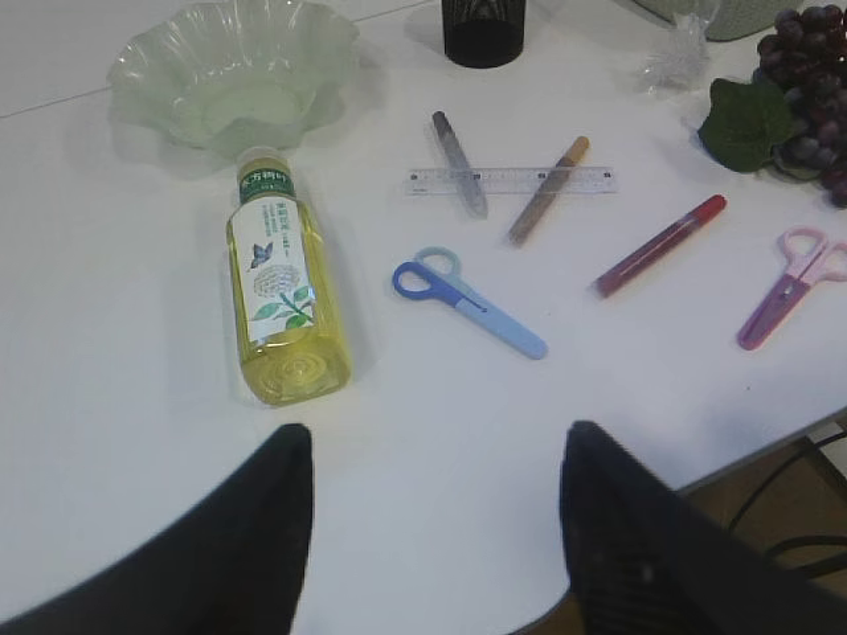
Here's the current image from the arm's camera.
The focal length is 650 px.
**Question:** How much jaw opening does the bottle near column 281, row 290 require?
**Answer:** 5.9 cm.

